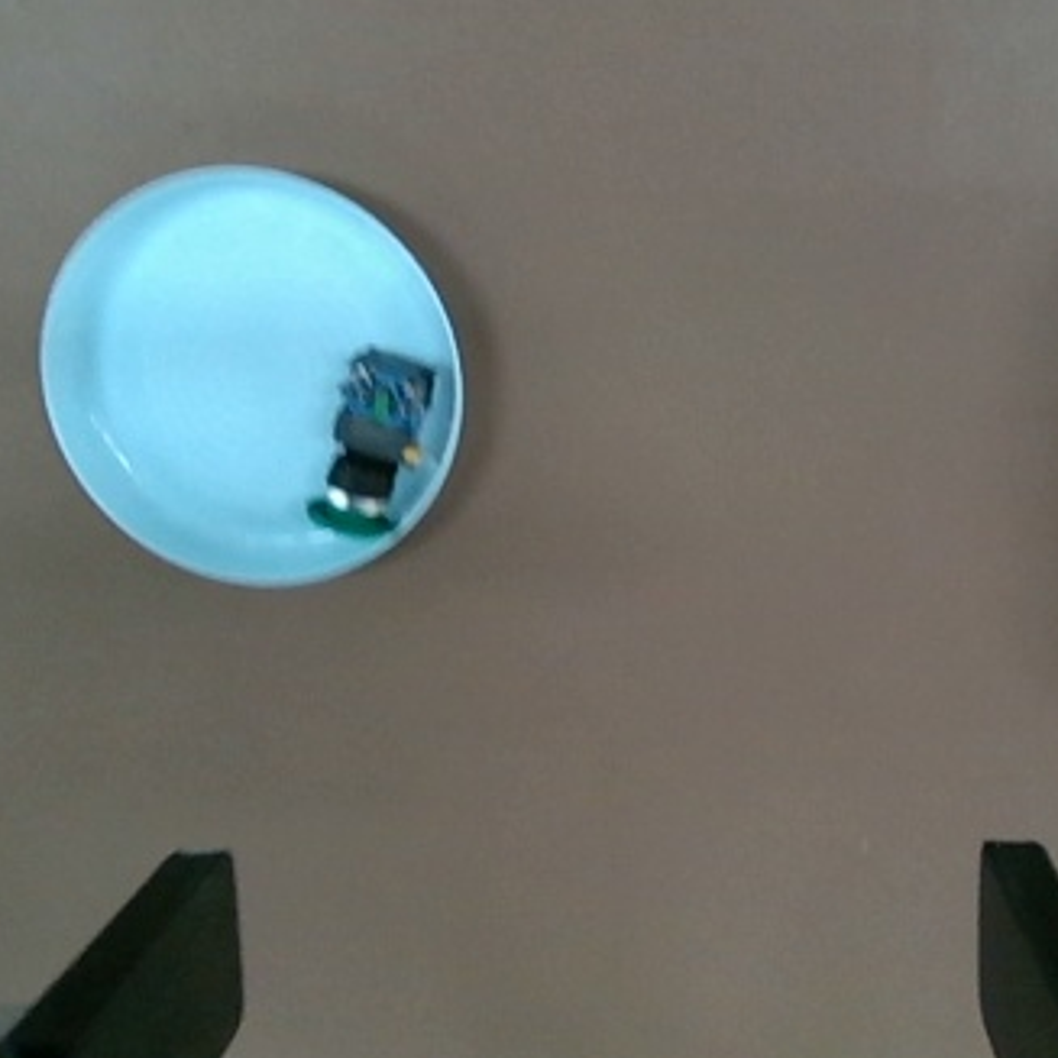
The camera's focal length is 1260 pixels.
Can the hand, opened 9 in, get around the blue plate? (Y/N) Y
